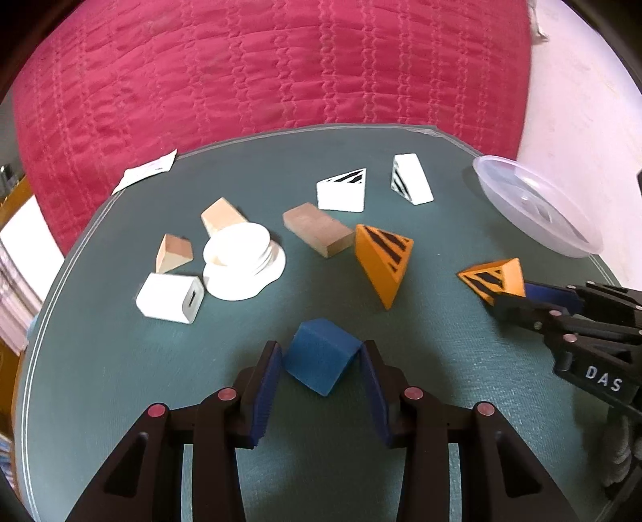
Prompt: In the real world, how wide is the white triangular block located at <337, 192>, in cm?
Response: 4.4 cm

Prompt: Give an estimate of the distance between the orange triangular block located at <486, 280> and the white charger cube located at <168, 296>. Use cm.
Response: 21.8 cm

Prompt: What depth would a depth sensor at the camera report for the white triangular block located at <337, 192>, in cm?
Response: 21.8 cm

